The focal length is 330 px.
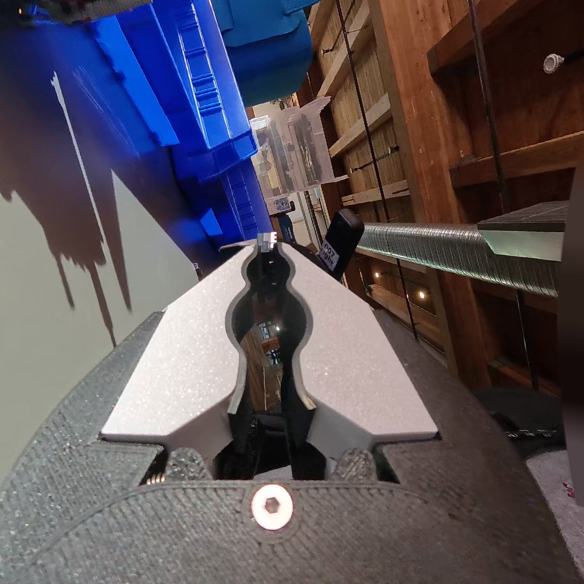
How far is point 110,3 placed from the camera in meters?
0.139

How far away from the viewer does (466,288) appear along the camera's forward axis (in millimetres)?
4048

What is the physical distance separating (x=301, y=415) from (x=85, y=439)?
4.4 centimetres

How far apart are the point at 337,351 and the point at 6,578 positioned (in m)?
0.068

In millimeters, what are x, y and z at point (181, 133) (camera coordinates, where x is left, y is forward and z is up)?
(111, 321, 158)

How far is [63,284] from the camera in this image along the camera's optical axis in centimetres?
12.2

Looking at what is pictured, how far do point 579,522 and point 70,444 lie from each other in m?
0.252

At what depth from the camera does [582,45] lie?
2.405m

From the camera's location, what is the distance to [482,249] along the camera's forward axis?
2.687m

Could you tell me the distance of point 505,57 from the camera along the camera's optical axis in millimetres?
3004

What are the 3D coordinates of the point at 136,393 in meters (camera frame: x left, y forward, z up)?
(0.034, 0.071, -0.022)

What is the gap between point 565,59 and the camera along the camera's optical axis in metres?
2.524

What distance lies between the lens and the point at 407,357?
83 mm

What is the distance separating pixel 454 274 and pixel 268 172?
3.049 m

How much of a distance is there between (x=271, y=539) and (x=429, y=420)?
3.8cm

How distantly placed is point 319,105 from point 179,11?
4.878ft

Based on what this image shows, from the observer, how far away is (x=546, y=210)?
2.141 m

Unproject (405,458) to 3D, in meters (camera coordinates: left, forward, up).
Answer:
(-0.020, 0.063, -0.030)
